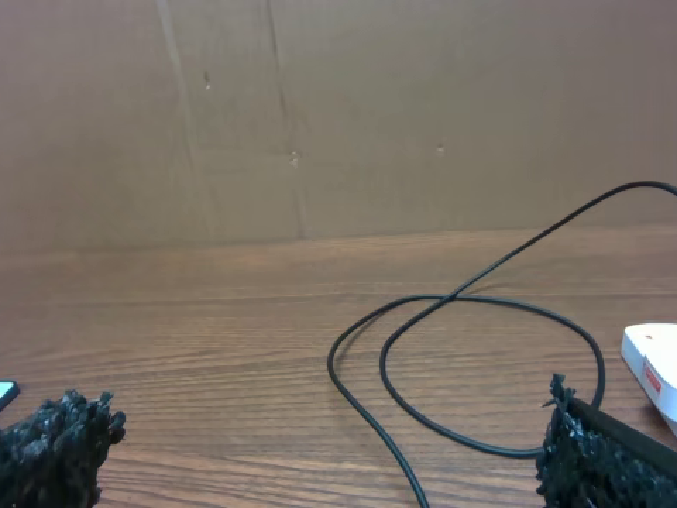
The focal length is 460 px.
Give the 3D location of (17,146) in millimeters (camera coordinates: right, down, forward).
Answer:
(-487, -164, 678)

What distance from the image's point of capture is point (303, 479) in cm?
30.0

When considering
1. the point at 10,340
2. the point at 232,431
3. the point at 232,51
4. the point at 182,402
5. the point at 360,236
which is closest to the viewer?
the point at 232,431

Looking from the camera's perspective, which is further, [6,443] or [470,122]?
[470,122]

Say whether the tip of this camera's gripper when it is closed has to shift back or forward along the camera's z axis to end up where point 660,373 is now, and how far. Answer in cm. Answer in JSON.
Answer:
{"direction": "forward", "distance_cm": 18.6}

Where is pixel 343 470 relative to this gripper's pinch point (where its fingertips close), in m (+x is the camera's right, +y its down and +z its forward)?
(0.005, 0.109, 0.207)

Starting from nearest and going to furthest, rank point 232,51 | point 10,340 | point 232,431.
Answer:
point 232,431 → point 10,340 → point 232,51

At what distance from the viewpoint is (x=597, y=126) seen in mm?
540

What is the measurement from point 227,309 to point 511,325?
0.968 ft

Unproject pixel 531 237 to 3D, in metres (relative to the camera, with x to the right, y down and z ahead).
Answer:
(0.242, -0.020, 0.578)

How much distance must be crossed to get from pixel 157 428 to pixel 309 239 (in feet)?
1.17

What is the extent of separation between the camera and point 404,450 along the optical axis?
0.31 meters

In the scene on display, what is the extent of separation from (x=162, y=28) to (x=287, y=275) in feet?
1.16

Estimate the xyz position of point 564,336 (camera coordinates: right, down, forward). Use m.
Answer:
(0.196, 0.072, 0.399)

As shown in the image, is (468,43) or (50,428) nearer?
(50,428)

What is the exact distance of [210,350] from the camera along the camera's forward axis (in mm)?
442

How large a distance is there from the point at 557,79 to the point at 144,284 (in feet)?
1.86

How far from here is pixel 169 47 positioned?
1.913 feet

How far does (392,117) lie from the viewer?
575 mm

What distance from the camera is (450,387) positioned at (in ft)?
1.18

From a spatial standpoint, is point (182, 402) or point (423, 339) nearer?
point (182, 402)

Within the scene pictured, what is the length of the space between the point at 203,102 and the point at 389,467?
506 millimetres

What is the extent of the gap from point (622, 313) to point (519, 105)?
0.27 m

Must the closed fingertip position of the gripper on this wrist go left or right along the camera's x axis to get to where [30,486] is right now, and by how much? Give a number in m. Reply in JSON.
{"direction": "left", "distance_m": 0.046}

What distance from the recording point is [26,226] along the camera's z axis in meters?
0.74

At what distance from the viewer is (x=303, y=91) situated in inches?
22.80

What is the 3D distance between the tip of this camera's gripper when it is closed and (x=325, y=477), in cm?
23.3
